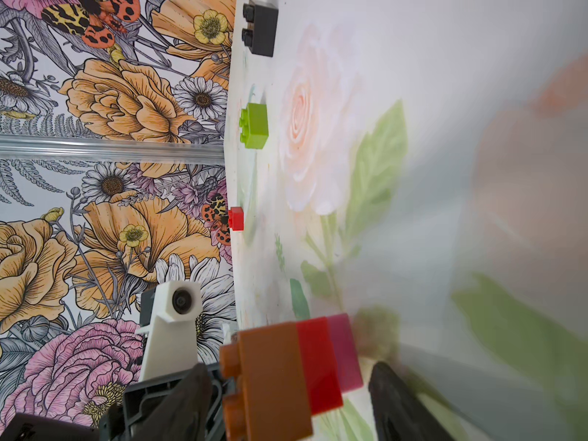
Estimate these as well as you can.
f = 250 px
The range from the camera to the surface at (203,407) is 8.3 cm.
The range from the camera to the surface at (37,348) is 51.6 cm.
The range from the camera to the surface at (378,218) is 10.1 cm.
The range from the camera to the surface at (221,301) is 66.5 cm.
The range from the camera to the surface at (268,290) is 29.0 cm.
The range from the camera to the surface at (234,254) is 60.7 cm.
